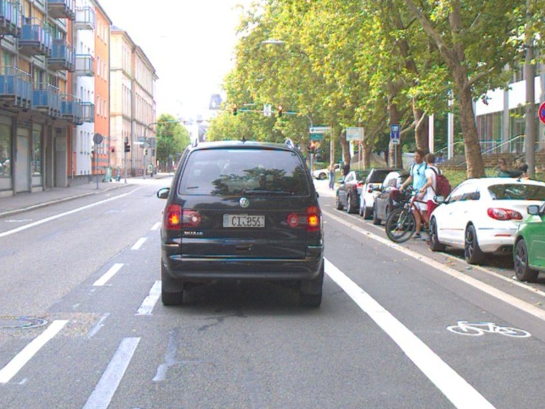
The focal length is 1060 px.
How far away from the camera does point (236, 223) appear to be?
417 inches

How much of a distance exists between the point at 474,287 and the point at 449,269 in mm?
2508

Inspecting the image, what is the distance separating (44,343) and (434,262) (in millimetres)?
10052

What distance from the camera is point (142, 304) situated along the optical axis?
11.5m

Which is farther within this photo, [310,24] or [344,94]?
[344,94]

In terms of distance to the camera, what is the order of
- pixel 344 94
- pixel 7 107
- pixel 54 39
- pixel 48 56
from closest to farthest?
pixel 7 107 < pixel 48 56 < pixel 54 39 < pixel 344 94

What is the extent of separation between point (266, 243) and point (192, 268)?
2.52 feet

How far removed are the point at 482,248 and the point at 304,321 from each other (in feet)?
26.0

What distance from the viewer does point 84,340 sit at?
9.12 m

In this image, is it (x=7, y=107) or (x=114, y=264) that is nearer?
(x=114, y=264)

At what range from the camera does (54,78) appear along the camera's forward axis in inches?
2313

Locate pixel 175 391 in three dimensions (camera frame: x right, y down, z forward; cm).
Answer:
(-65, 119, 713)

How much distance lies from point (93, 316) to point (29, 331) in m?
1.15

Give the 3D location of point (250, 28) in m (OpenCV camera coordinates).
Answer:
(-1.57, -12.23, 77.10)

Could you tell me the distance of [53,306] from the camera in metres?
11.3

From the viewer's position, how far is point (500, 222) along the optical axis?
1717 centimetres

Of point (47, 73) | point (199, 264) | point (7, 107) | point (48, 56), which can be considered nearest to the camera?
point (199, 264)

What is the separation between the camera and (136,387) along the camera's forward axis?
7.37 meters

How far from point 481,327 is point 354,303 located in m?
1.86

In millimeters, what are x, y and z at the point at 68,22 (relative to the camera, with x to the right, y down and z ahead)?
(-12218, -10388, 62756)

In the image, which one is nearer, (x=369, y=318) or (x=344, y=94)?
(x=369, y=318)

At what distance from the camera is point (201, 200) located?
10502mm

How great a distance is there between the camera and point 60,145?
206 ft
